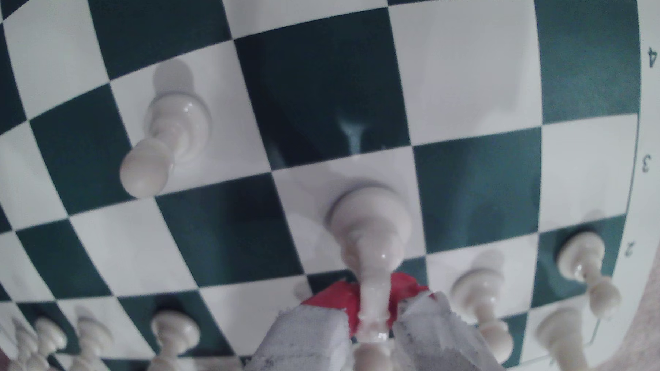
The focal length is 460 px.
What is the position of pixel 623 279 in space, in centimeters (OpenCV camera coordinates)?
(11.6, 3.7, 14.1)

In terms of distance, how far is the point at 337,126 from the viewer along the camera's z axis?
0.11 metres

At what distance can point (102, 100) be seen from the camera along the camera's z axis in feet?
0.35

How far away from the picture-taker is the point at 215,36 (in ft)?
0.33

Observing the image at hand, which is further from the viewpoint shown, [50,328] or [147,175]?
[50,328]

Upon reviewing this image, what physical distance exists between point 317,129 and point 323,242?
35 mm

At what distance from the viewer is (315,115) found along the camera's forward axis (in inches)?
4.36

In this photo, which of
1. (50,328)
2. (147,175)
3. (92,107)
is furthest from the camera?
(50,328)

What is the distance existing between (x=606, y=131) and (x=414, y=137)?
0.06m

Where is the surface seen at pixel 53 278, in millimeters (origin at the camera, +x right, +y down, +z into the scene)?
(-111, 36, 143)

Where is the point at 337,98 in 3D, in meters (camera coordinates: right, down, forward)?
(0.002, -0.021, 0.109)

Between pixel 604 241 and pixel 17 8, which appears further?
pixel 604 241

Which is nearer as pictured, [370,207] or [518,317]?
[370,207]

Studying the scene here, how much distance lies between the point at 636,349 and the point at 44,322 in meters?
0.29

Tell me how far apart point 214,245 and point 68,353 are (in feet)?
0.40

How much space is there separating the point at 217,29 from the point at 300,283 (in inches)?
3.18

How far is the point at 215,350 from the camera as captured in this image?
15.9cm

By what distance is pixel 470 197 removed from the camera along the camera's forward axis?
122 millimetres

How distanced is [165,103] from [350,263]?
6.3 centimetres

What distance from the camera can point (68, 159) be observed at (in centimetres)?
11.7

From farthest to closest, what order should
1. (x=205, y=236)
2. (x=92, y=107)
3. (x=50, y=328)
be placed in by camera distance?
(x=50, y=328), (x=205, y=236), (x=92, y=107)

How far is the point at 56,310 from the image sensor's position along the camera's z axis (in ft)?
0.50

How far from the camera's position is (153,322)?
0.15 m
